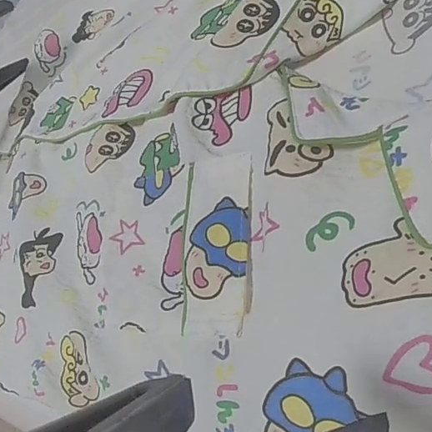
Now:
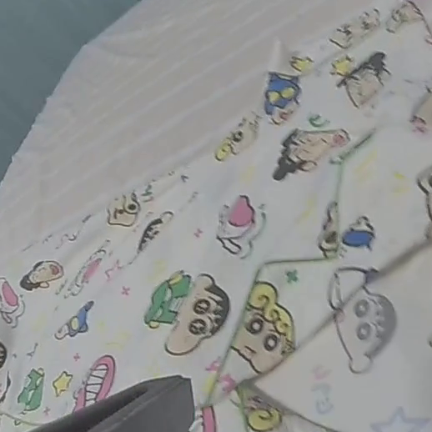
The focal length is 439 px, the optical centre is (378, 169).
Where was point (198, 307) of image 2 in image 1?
[248, 10]
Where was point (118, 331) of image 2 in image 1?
[158, 47]
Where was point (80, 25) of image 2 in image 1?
out of view
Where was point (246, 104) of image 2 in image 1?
out of view
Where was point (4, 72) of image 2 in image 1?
out of view
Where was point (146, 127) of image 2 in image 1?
out of view
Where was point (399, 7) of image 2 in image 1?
out of view
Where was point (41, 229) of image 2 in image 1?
out of view
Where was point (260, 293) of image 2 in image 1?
out of view
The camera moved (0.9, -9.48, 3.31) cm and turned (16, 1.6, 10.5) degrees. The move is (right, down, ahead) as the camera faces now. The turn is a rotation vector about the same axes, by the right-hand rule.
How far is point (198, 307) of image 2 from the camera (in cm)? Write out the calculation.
Same point in image 1: (248, 10)
Lens distortion: too large to triangulate
Depth by eye ≈ 26.3 cm
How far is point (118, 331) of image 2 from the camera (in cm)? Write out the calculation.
Same point in image 1: (158, 47)
Lens distortion: too large to triangulate
Depth by eye ≈ 29.5 cm
